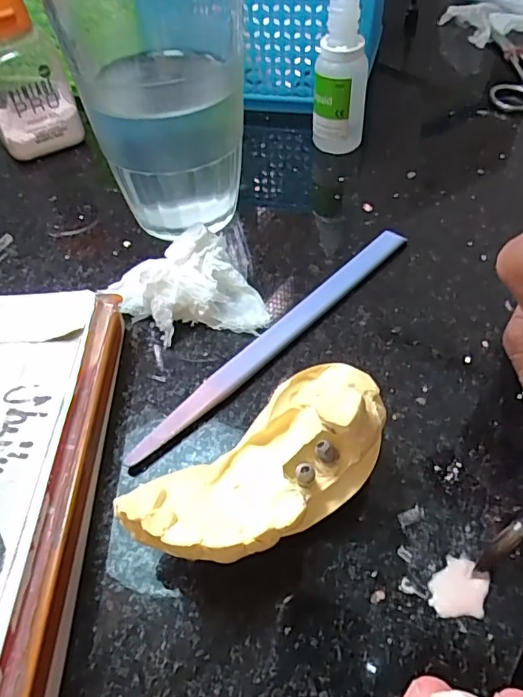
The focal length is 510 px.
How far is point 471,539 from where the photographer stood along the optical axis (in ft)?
0.437

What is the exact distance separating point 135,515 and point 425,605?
0.073 metres

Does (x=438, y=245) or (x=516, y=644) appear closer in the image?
(x=516, y=644)

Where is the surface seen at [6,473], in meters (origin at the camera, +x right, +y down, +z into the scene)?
(-0.063, 0.031, 0.127)

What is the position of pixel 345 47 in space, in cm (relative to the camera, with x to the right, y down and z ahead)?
(3.7, -13.2, 22.4)

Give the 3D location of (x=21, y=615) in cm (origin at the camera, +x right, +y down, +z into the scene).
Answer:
(-5.1, 5.7, 10.9)

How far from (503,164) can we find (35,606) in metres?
0.257

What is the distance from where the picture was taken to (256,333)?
0.598 ft

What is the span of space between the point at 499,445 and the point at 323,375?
0.191 feet

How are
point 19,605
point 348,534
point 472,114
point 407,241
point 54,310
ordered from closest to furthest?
point 19,605 < point 348,534 < point 54,310 < point 407,241 < point 472,114

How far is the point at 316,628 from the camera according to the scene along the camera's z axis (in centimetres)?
12.2

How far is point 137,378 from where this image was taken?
0.173 meters

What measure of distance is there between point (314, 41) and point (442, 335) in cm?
17.7

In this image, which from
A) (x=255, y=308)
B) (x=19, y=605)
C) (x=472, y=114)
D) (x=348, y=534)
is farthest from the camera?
(x=472, y=114)

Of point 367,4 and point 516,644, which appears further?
point 367,4

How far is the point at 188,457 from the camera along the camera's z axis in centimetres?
15.3

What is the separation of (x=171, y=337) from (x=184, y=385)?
20 millimetres

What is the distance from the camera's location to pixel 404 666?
0.116m

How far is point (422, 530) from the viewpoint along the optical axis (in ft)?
0.444

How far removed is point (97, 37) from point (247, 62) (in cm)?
8.5

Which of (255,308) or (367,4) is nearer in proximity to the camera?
(255,308)

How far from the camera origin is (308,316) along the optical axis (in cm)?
18.4

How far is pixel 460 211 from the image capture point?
0.225 meters
